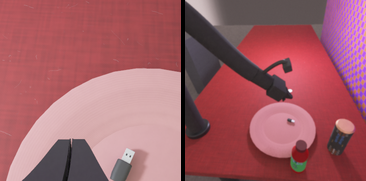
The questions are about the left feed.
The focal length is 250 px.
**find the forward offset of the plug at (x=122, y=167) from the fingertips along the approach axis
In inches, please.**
About 2.1 inches.

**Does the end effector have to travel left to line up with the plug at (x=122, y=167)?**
No

